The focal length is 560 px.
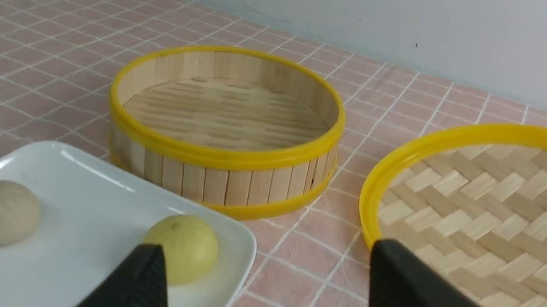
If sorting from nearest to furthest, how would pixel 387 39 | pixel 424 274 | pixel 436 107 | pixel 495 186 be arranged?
pixel 424 274 < pixel 495 186 < pixel 436 107 < pixel 387 39

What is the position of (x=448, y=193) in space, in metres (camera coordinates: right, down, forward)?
(0.158, 0.036, 0.518)

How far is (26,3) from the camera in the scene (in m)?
0.852

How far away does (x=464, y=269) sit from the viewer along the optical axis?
1.455 ft

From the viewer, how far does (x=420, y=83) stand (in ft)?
2.486

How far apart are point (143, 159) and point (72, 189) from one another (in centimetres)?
6.6

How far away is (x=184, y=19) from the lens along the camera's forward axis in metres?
0.867

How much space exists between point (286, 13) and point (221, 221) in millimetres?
496

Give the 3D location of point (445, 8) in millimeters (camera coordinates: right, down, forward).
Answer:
(223, -190, 738)

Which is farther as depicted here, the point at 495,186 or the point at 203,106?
the point at 203,106

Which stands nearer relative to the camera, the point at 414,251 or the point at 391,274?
the point at 391,274

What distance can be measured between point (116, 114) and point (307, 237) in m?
0.196

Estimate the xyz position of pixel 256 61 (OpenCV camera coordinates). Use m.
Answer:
(-0.019, -0.103, 0.620)

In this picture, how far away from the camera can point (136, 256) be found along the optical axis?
108 mm

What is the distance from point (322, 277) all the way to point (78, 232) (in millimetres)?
192

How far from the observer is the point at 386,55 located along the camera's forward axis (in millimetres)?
806

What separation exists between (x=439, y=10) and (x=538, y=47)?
0.128 m

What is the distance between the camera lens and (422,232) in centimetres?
48.2

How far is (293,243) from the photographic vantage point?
1.514 ft

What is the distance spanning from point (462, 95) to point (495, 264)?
348 millimetres

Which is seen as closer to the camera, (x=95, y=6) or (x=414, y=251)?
(x=414, y=251)

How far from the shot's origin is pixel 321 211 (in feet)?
1.649

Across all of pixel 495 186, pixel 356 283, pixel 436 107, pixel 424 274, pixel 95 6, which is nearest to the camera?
pixel 424 274
